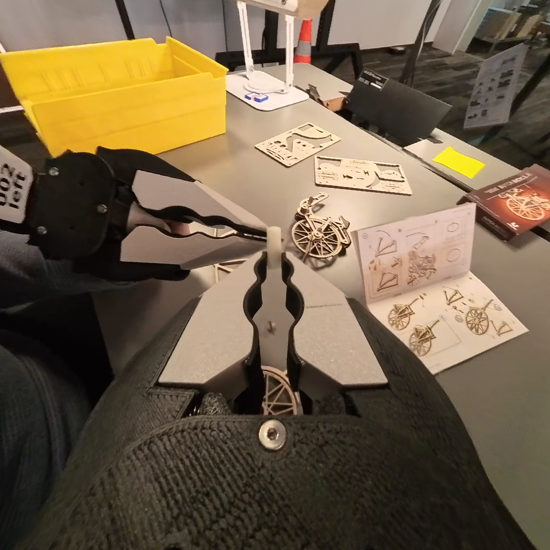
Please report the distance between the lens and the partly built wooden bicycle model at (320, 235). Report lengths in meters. Around 0.30 m
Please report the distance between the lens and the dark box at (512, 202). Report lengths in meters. Around 0.37 m
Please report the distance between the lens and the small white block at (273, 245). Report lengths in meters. Around 0.15 m
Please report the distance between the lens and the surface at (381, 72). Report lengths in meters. Around 2.92 m
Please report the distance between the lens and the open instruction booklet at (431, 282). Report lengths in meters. Around 0.29 m
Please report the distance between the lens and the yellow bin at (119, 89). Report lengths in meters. Around 0.31 m
